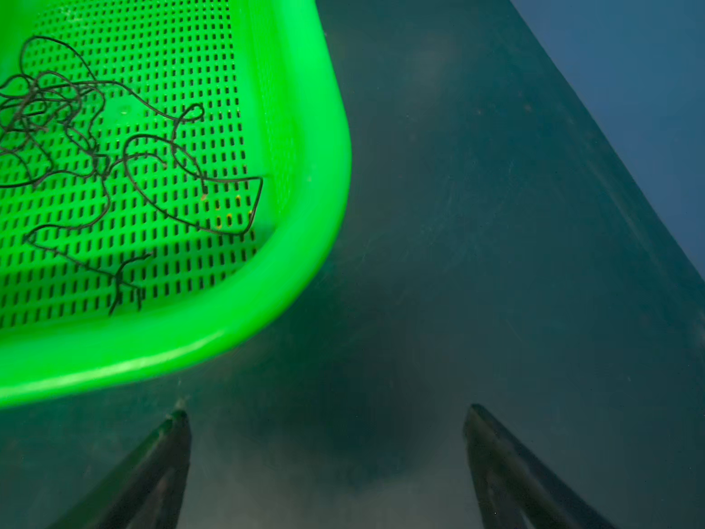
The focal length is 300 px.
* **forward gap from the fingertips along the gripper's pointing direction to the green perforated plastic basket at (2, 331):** 6.9 centimetres
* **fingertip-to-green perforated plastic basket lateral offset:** 17.6 centimetres to the left
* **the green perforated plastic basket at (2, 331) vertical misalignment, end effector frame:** 2.2 centimetres down
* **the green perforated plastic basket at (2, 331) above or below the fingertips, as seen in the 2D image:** above
